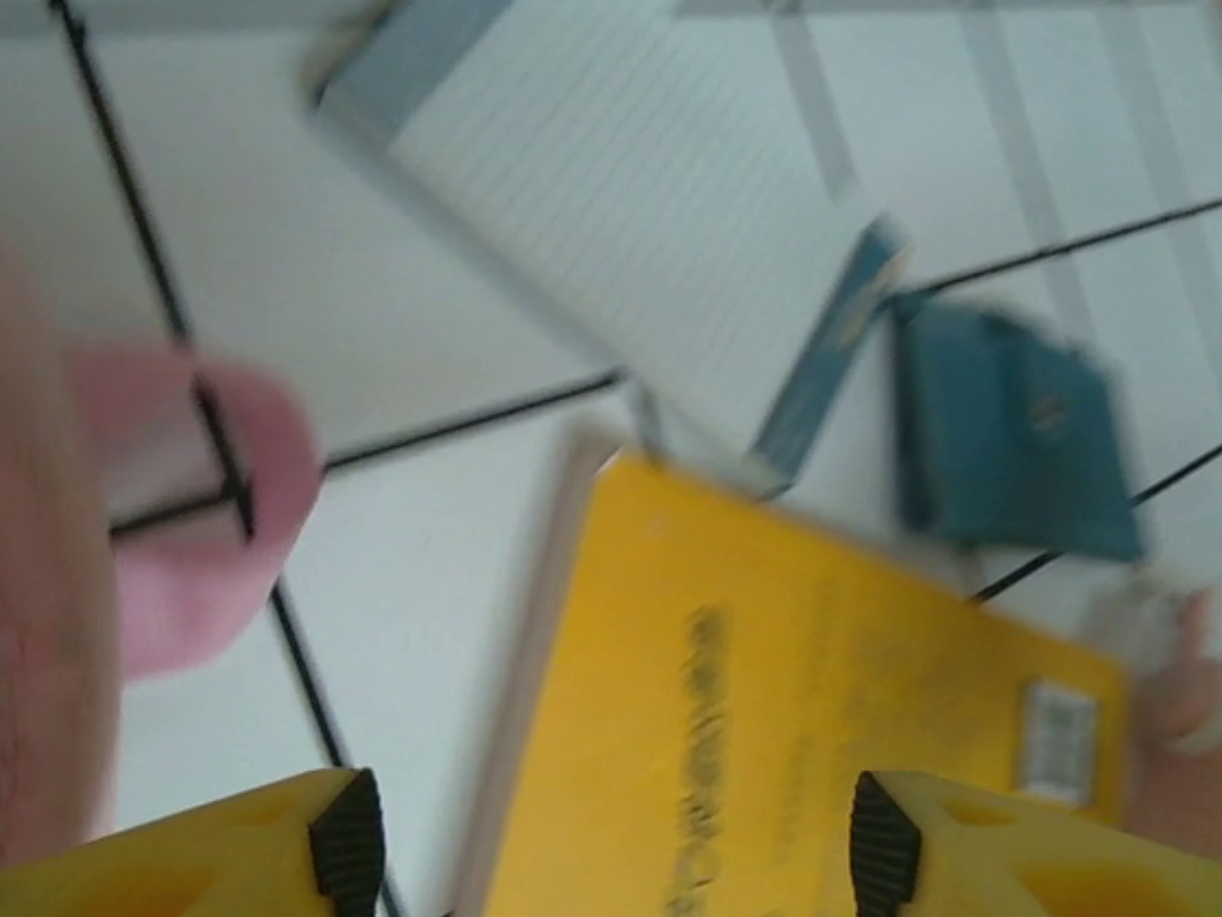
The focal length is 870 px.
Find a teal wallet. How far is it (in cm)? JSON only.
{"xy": [1007, 415], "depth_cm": 27.2}
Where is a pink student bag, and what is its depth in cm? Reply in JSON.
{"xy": [31, 621], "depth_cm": 10.6}
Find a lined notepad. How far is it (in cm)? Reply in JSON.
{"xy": [585, 129], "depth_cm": 21.7}
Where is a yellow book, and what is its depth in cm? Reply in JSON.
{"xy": [721, 660], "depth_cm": 21.0}
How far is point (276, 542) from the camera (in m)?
0.165
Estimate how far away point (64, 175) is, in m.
0.166
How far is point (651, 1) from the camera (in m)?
0.234
